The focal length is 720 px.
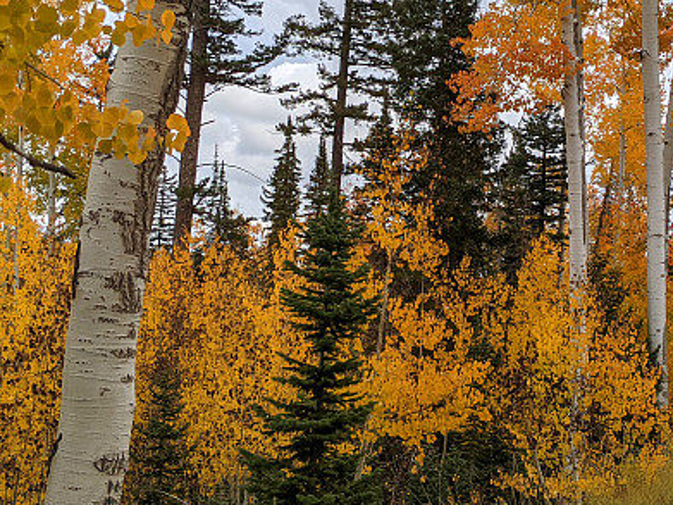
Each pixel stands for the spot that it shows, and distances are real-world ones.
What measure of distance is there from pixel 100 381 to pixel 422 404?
501 inches

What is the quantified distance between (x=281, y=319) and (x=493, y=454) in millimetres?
5828

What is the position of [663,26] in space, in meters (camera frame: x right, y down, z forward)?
(6.55, -4.51, 13.37)

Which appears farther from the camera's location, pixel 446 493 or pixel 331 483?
pixel 446 493

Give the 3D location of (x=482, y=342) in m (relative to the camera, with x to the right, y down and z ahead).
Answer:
(3.53, 2.11, 16.97)

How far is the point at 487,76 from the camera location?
1054 centimetres

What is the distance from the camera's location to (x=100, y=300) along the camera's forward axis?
2.75 meters

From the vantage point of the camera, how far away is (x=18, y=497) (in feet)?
48.5

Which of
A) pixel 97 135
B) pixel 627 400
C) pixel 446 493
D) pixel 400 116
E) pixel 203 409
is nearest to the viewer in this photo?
pixel 97 135

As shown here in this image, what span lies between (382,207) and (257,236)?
69.4 feet

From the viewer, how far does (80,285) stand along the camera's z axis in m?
2.78

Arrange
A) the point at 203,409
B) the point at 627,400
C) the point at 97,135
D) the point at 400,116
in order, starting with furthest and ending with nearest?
the point at 400,116
the point at 203,409
the point at 627,400
the point at 97,135

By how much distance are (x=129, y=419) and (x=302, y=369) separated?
7.87m

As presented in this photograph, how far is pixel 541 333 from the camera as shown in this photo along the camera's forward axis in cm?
977

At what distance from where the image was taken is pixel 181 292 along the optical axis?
2220 cm

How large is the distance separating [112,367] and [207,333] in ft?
59.2

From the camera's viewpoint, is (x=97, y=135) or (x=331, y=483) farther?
(x=331, y=483)

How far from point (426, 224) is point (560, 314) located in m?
6.69

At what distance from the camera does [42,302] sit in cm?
1606

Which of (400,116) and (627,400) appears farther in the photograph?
(400,116)

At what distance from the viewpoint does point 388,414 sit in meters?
15.3

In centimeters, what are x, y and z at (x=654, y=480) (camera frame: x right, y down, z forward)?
(450, 319, 987)

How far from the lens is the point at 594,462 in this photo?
32.9 feet
